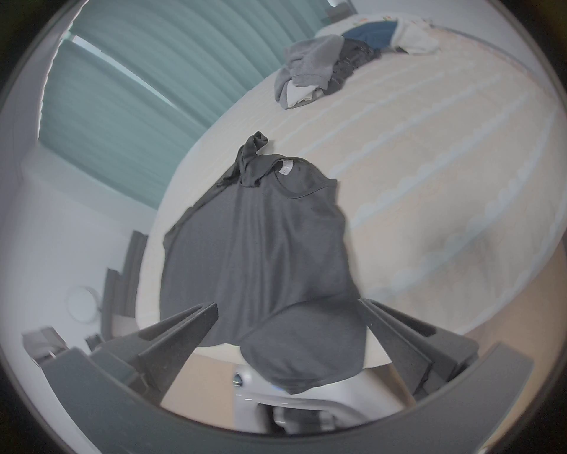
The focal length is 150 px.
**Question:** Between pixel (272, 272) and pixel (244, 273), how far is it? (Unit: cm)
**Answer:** About 5.3 cm.

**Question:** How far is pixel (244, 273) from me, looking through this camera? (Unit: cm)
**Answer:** About 20.9 cm.

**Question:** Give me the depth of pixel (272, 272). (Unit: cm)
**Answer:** About 18.0 cm.

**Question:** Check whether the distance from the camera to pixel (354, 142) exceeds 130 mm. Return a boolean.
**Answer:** True

